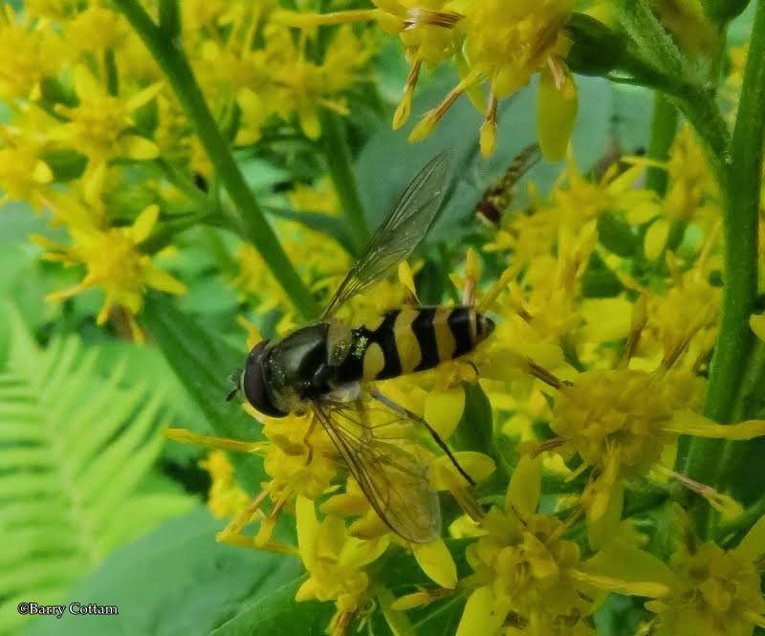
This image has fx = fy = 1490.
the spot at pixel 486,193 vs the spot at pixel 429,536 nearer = the spot at pixel 429,536
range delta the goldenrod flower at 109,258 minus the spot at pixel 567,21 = 1 inch
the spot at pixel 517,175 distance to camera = 3 inches
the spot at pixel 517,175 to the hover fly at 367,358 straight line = 1 inch
